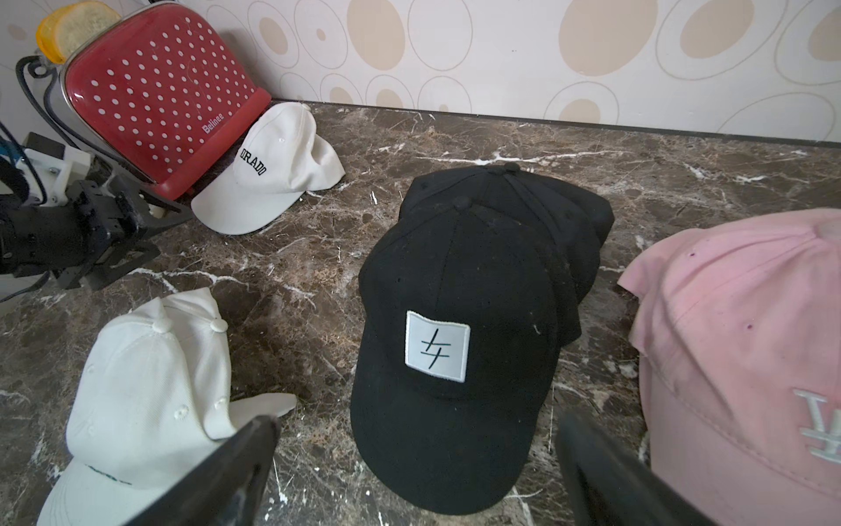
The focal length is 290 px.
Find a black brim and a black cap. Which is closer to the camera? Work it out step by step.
Black brim: pixel (442, 450), depth ≈ 23.2 cm
Black cap: pixel (468, 291), depth ≈ 20.6 cm
Depths: 20.6 < 23.2
Closer to the camera: black cap
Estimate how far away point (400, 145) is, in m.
0.478
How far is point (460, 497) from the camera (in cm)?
22.1
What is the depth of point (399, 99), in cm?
55.8
